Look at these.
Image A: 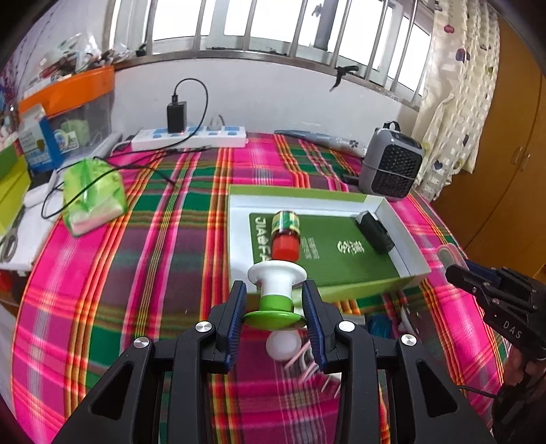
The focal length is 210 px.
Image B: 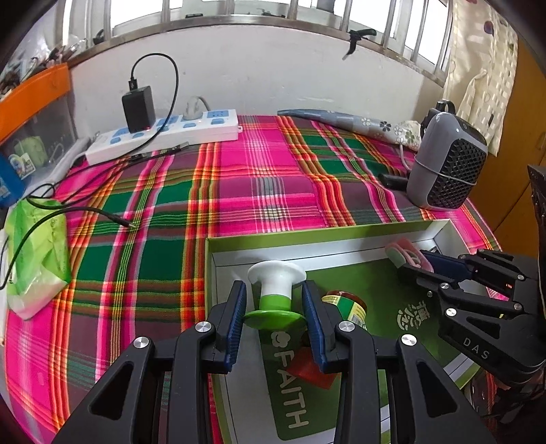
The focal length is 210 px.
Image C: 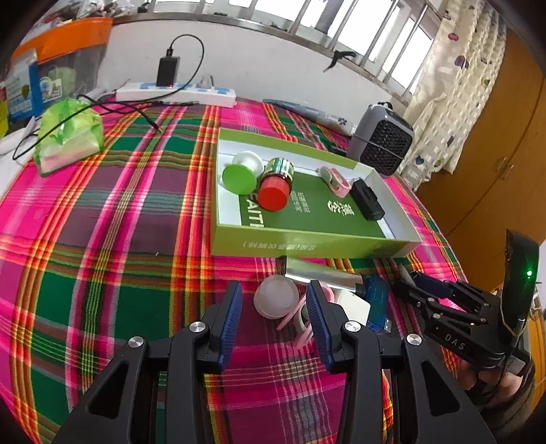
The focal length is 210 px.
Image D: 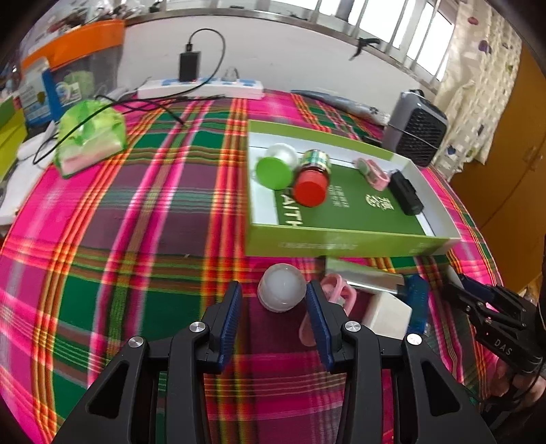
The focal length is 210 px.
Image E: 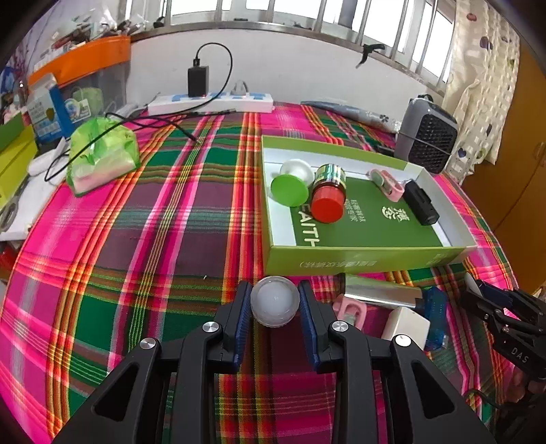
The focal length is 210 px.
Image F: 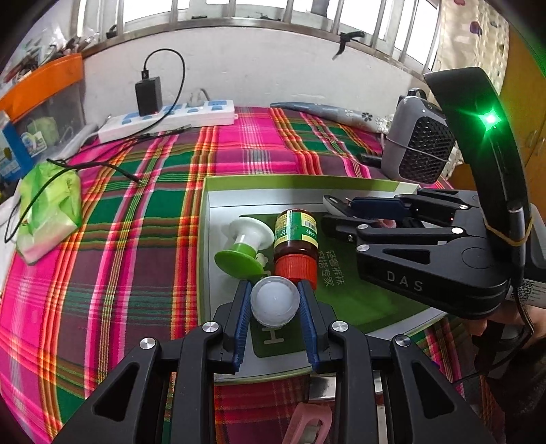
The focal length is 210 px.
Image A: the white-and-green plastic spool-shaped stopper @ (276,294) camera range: 4.1 inches
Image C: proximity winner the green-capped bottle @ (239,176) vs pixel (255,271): pixel (255,271)
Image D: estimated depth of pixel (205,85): 12.1 inches
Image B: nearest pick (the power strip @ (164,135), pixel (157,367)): pixel (157,367)
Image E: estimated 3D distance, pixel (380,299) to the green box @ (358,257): 1.4 inches
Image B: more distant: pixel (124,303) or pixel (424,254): pixel (424,254)
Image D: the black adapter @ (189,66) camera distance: 11.2 inches
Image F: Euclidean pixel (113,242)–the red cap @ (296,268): 6.3 inches
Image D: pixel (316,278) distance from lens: 5.7 inches
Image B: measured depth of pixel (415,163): 7.9 inches
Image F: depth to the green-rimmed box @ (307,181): 7.1 inches
